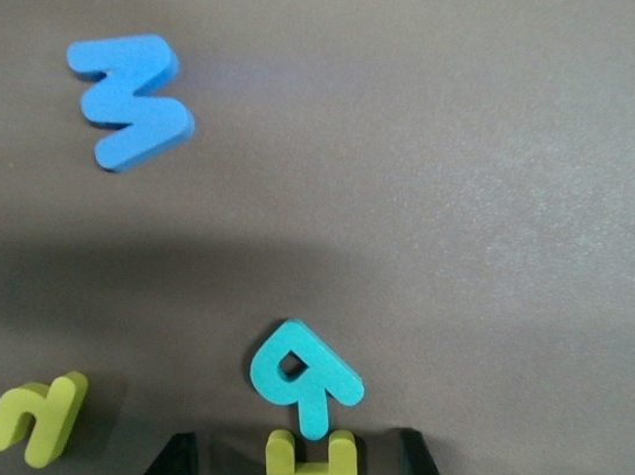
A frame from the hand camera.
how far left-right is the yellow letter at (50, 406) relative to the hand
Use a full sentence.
The side offset from the fingertips to the yellow letter at (50, 406) works out to 0.079 m left.
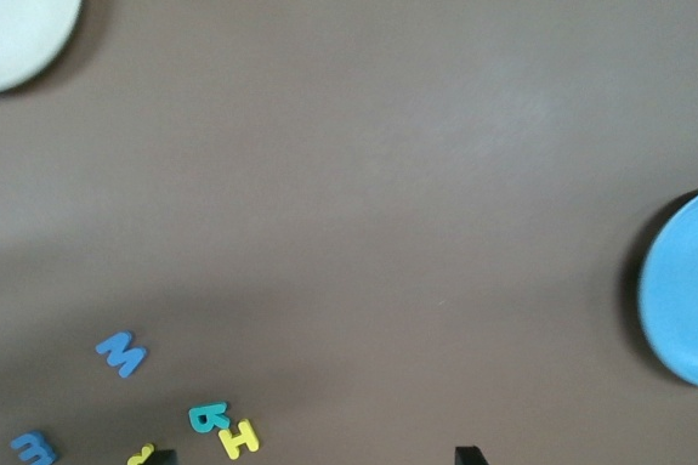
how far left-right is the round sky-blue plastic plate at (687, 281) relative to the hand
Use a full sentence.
The side offset from the fingertips to the round sky-blue plastic plate at (687, 281) works out to 0.336 m right.
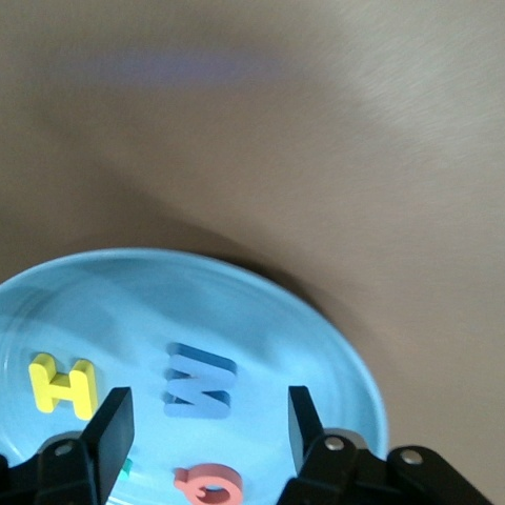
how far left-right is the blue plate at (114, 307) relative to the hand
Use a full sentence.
The side offset from the fingertips to the blue plate at (114, 307) works out to 0.043 m left.
